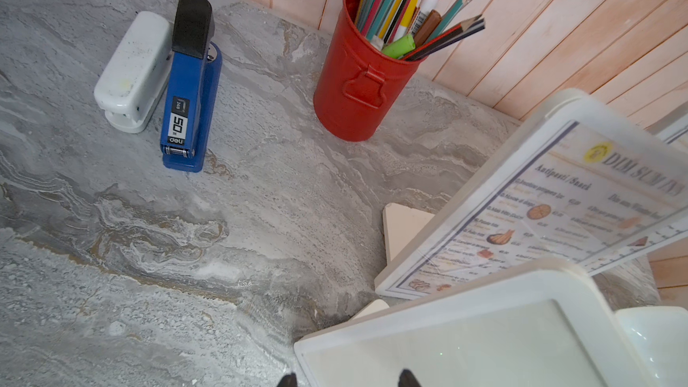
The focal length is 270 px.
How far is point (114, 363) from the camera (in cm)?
19.8
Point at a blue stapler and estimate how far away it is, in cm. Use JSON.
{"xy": [197, 59], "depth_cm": 23.7}
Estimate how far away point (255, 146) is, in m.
0.288
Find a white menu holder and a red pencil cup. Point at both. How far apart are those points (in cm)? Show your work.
White menu holder: at (516, 350), depth: about 10.4 cm
Red pencil cup: at (363, 79), depth: about 25.3 cm
Gap in the image plane: about 18.7 cm
Depth gap = 25.3 - 10.4 = 14.9 cm
Distance = sqrt(gap in the image plane^2 + depth gap^2) = sqrt(18.7^2 + 14.9^2) = 23.9 cm
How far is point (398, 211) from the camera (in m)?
0.319
